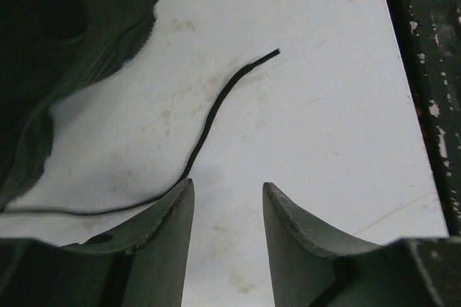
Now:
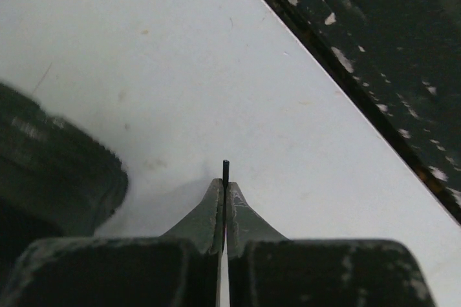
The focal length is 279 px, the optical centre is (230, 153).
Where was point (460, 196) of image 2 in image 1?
[443, 137]
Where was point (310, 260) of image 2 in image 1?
on the gripper
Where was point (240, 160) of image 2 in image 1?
[268, 44]
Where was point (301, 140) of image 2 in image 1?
[331, 40]
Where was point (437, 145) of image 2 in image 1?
[444, 78]
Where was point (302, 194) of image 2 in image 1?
[311, 99]
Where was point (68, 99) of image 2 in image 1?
out of view
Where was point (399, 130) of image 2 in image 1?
[419, 54]
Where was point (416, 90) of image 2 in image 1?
[448, 15]
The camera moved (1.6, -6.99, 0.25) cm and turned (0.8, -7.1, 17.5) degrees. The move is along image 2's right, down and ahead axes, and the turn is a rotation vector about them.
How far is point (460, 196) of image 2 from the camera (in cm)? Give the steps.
Match in image 1: (443, 137)
Lens distortion: small
Without the rotation = (443, 137) rotated by (-0.8, 7.1, -17.5) degrees = (486, 64)
Disparity in y = 64 - 196 = -132 px
Pixels from centre = 64 - 153 = -89 px
Depth = (focal length * move down - pixels from centre * move ahead) / disparity = (279 * (-6.99) - (-89) * 0.25) / (-132) = (-1950.21 - (-22.25)) / (-132) = -1927.96 / (-132) = 14.6 cm
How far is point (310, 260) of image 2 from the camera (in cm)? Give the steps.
Match in image 1: it moves with the camera, so can't triangulate
Depth ~ 3.3 cm
